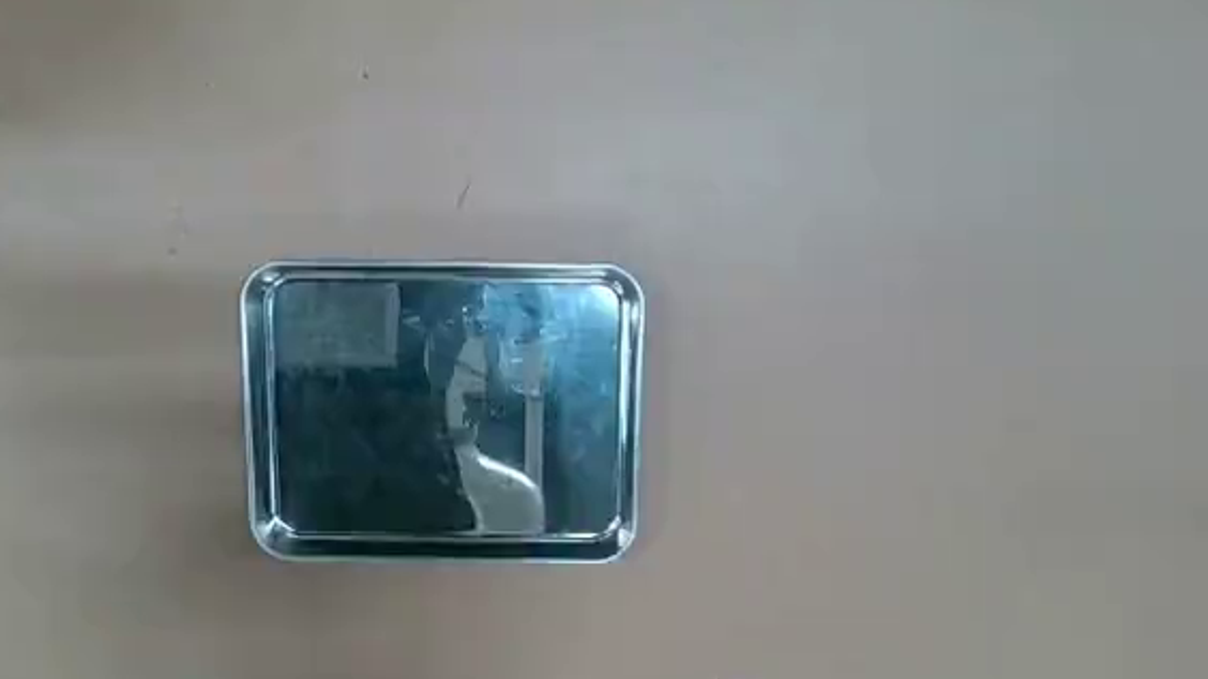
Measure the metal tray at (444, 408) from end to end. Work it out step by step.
Physical size ≈ 26.9 cm
Opposite edges: (246, 409), (638, 412)
Size in pixels = √((638 − 246)² + (412 − 409)²) = 392 px
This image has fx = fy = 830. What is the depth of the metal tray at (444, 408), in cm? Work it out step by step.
Depth = focal length × physical size / size in pixels = 830 × 26.9 / 392 = 57.0 cm
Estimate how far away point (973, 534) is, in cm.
58.6
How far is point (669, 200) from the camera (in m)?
0.55
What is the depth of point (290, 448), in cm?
57.4
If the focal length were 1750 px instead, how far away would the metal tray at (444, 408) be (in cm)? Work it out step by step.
Depth = focal length × physical size / size in pixels = 1750 × 26.9 / 392 = 120.1 cm
